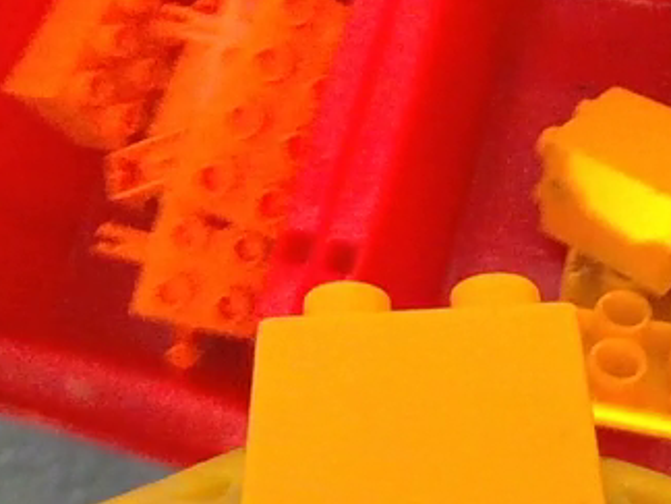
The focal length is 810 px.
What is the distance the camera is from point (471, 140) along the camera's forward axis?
0.763 feet

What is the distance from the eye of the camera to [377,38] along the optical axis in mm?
176

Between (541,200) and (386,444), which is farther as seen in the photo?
(541,200)

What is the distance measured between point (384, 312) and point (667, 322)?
134mm

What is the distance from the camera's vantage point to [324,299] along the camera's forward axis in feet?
0.284

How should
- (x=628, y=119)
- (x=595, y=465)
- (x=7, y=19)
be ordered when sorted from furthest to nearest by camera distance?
(x=7, y=19)
(x=628, y=119)
(x=595, y=465)

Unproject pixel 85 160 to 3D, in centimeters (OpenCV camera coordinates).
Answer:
(-7.9, -3.0, 26.8)

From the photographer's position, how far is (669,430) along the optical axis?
17.6 centimetres

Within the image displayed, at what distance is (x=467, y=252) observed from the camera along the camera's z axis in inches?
9.34

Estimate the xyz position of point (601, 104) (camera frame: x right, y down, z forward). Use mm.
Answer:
(68, -38, 200)

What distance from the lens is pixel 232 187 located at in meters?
0.208

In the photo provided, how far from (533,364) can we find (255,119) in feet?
0.469

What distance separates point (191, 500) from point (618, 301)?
0.140 m

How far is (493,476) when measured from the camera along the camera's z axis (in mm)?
71

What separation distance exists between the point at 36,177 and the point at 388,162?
0.425ft

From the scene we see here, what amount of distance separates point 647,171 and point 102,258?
172mm

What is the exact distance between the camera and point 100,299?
0.267m

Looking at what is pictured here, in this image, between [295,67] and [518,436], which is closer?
[518,436]

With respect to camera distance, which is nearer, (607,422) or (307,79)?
(607,422)

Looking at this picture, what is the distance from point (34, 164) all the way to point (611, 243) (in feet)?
0.549

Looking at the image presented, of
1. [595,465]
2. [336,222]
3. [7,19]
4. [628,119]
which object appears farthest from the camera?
[7,19]

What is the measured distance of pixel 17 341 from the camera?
0.227 metres

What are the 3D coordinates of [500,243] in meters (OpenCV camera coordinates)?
(0.049, -0.002, 0.235)
